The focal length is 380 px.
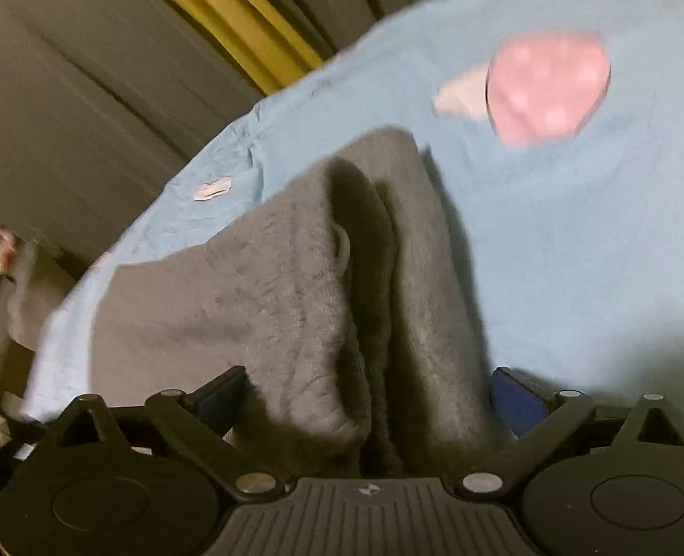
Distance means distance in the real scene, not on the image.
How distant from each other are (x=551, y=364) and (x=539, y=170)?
0.11m

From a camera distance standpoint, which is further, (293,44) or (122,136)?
(122,136)

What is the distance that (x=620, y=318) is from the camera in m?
0.13

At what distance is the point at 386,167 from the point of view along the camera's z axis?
186 mm

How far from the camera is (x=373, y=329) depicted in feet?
0.45

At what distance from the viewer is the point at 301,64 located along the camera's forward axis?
104.1 cm

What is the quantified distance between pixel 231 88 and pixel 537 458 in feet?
4.24

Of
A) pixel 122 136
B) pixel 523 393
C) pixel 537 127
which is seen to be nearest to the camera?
pixel 523 393

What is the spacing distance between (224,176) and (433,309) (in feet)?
1.38

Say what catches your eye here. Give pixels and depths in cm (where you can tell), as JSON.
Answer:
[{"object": "blue bedsheet", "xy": [597, 250], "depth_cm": 14.7}, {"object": "grey pants", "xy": [314, 292]}]

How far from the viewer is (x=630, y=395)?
10.9cm

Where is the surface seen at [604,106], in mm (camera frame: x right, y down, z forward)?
(152, -103, 176)

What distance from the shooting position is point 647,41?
169 mm

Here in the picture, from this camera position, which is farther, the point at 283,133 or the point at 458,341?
the point at 283,133

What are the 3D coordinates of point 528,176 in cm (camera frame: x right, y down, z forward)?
(10.1, -5.6, 19.3)

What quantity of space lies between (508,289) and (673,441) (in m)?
0.12

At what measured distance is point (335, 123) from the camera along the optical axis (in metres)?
0.38

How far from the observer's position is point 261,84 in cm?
109.2
